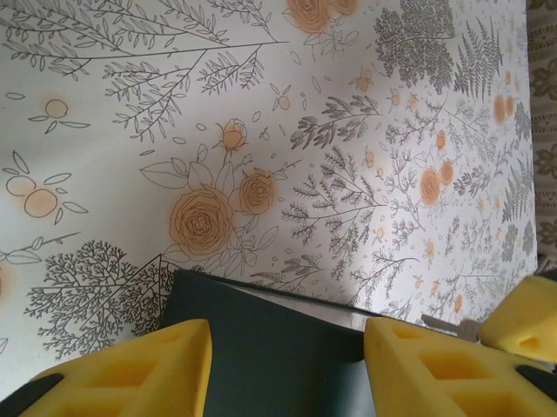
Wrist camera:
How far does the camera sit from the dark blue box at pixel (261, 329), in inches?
About 4.8 inches
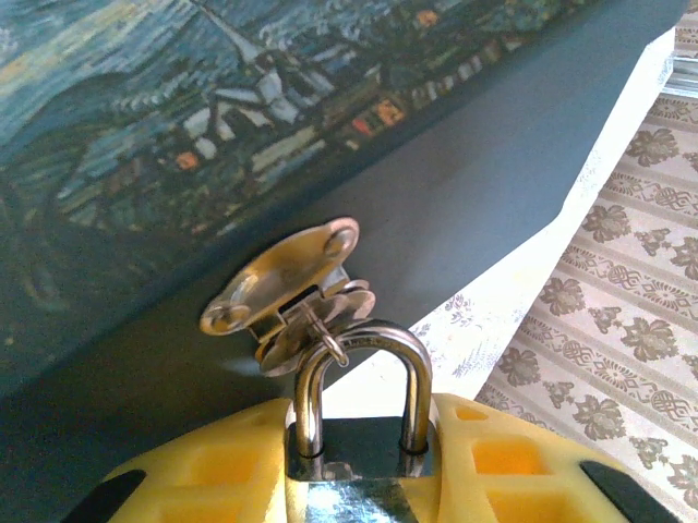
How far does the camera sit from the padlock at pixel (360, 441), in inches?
About 3.0 inches
